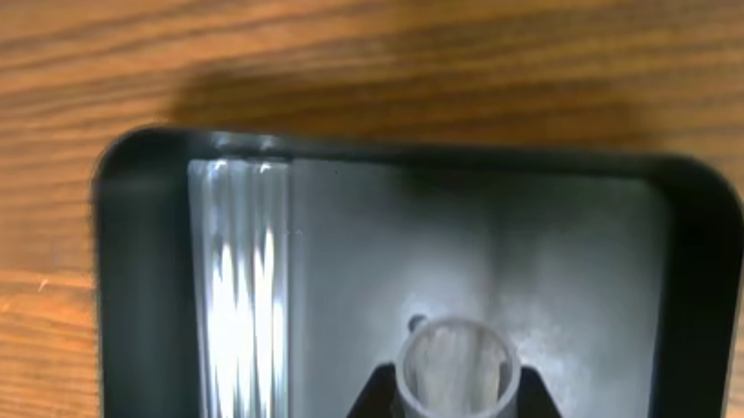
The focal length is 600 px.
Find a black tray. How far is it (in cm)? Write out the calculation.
Pixel: (706, 338)
Opposite edges: (100, 332), (731, 335)
Apparent size = sqrt((731 - 100)^2 + (335 - 332)^2) = 631 px
Physical size ≈ 18.7 cm
Depth = focal length * physical size / apparent size = 600 * 18.7 / 631 = 17.8 cm
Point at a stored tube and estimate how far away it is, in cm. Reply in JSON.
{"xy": [241, 322], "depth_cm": 21.7}
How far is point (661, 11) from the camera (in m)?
0.19
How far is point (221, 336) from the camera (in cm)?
21.8
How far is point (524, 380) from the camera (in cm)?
9.2
